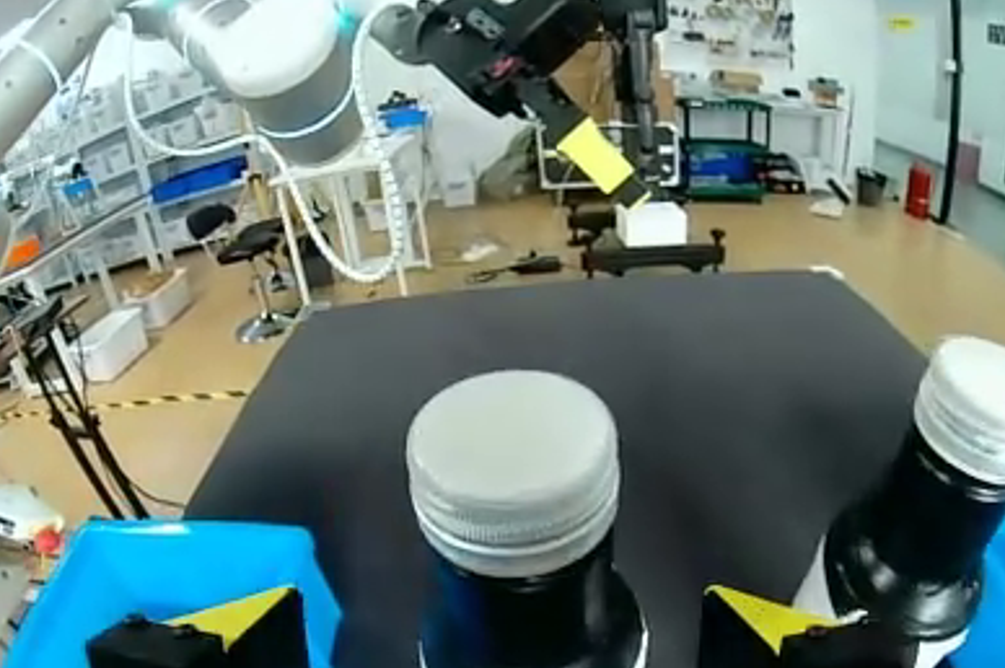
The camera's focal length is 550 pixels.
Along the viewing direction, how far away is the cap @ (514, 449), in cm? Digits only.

9.4

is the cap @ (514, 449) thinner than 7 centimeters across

Yes.

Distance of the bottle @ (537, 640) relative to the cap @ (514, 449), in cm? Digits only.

4.4

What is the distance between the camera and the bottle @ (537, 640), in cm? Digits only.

10.7

